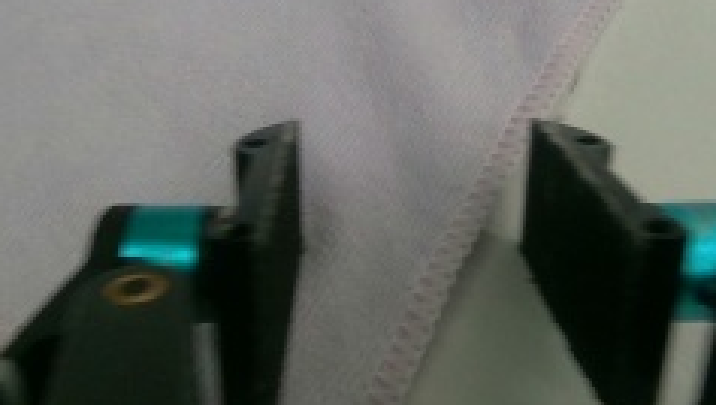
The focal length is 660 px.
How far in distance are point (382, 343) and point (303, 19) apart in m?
0.060

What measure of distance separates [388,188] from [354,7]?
4.0cm

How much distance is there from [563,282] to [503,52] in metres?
0.047

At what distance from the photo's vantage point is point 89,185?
3.98 inches

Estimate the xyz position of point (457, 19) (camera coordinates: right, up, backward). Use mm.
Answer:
(19, 34, -121)

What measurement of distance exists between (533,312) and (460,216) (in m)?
0.022

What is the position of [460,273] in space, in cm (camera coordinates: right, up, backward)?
(1.4, -1.0, -9.4)

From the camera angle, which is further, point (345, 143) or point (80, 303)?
point (345, 143)

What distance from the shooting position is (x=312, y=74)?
0.112m

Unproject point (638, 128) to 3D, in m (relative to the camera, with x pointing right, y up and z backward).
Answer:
(0.051, 0.014, -0.120)

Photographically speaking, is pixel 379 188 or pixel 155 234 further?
pixel 379 188

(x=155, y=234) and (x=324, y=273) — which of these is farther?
(x=324, y=273)

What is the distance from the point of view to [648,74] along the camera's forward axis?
4.92 inches

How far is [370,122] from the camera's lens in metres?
0.105

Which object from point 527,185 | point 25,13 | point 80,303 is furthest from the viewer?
point 25,13

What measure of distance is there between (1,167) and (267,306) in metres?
0.058

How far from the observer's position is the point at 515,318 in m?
0.105

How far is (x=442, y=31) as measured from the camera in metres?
0.115

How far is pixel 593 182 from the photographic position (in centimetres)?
7.5

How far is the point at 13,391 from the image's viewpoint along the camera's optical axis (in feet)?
0.196

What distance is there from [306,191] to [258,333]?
0.032 meters

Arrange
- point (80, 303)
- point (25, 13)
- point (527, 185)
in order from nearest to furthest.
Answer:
point (80, 303), point (527, 185), point (25, 13)

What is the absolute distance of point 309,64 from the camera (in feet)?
0.371
